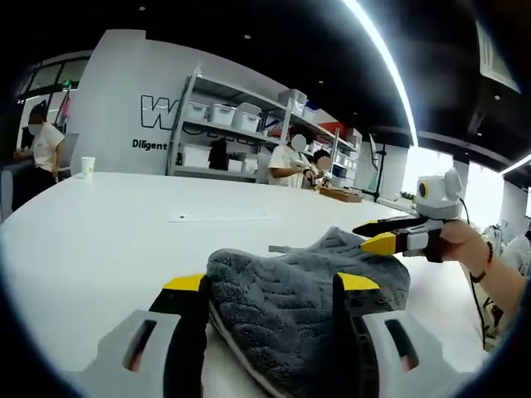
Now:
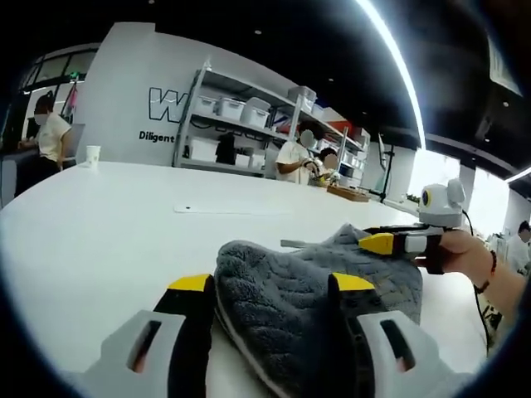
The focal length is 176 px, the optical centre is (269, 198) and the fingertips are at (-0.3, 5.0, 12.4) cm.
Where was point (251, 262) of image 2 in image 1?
[236, 268]
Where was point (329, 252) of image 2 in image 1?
[314, 256]
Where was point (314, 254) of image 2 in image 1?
[299, 258]
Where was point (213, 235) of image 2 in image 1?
[205, 242]
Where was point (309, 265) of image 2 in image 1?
[293, 269]
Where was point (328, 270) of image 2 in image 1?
[312, 274]
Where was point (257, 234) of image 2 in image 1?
[246, 241]
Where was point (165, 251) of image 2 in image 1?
[160, 259]
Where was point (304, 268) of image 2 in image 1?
[288, 272]
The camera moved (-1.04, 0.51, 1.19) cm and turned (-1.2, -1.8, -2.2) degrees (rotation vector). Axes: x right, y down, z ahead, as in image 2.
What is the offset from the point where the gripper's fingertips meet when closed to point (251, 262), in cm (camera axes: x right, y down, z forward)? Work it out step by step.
Same point in image 1: (236, 268)
Lens distortion: too large to triangulate
Estimated depth ~ 11.1 cm
Right of the camera ~ -1.2 cm
Down from the camera ~ 4.3 cm
Offset = (right, down, depth) - fingertips = (-1.2, 4.3, 11.1) - (-0.3, 5.0, 12.4) = (-0.9, -0.7, -1.3) cm
Would the fingertips close on that exact spot? yes
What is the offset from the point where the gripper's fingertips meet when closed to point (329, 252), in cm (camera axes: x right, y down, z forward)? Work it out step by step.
Same point in image 1: (314, 256)
Lens distortion: too large to triangulate
Estimated depth ~ 18.1 cm
Right of the camera ~ 6.8 cm
Down from the camera ~ 6.0 cm
Offset = (right, down, depth) - fingertips = (6.8, 6.0, 18.1) - (-0.3, 5.0, 12.4) = (7.1, 1.0, 5.7) cm
Would the fingertips close on that exact spot? no
